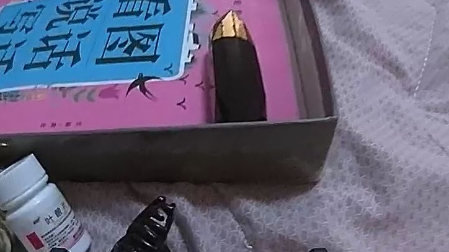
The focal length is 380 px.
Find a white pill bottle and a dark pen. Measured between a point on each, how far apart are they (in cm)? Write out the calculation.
White pill bottle: at (41, 219), depth ≈ 14.1 cm
Dark pen: at (241, 101), depth ≈ 15.6 cm
Offset in the image plane ≈ 9.2 cm
Depth offset = 15.6 − 14.1 = 1.5 cm
Straight-line distance = √(offset in the image plane² + depth offset²) = √(9.2² + 1.5²) = 9.3 cm
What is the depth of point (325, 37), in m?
0.208
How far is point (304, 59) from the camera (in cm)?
18.2
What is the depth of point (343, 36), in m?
0.216
